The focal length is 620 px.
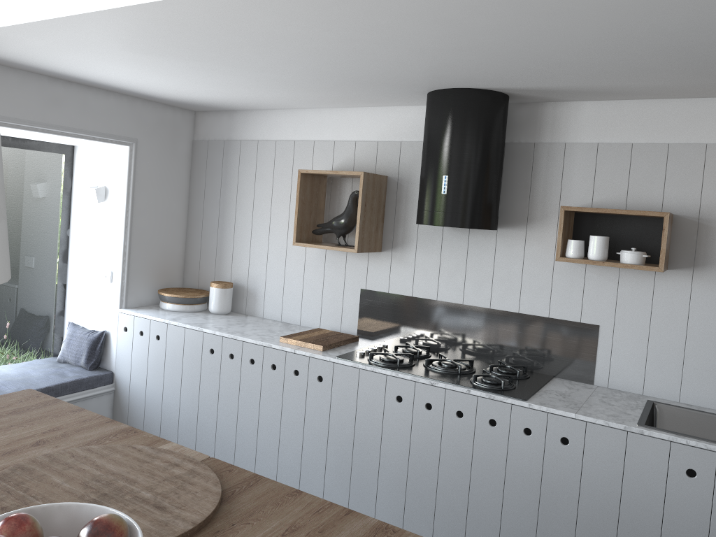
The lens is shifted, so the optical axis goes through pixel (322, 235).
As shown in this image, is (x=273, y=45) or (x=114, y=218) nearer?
(x=273, y=45)

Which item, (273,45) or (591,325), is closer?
(273,45)

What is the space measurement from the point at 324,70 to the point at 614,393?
2043mm

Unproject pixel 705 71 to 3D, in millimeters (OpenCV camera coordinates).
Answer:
(1462, -626, 2363)

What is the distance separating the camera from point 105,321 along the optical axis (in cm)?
418

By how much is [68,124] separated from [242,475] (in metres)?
2.66

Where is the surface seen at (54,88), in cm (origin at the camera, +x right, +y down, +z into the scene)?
(-155, -85, 357)

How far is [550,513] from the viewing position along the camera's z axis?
2613mm

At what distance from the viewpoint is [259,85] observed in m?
3.32

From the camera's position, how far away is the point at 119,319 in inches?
161

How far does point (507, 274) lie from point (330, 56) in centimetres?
152

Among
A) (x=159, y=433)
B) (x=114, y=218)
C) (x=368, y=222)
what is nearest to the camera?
(x=368, y=222)

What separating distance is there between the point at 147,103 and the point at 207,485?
3.07 m

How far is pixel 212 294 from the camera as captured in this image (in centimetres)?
415

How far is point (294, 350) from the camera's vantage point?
333 cm

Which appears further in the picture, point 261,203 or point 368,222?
point 261,203

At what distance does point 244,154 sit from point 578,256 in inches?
91.0

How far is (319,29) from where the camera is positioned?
7.18 ft

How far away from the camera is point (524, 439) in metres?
2.67

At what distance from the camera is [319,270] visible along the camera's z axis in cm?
393

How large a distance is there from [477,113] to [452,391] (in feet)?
4.35

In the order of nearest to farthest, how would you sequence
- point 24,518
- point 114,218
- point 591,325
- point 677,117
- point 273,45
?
1. point 24,518
2. point 273,45
3. point 677,117
4. point 591,325
5. point 114,218

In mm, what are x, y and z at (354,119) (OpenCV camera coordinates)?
(193, -715, 3802)
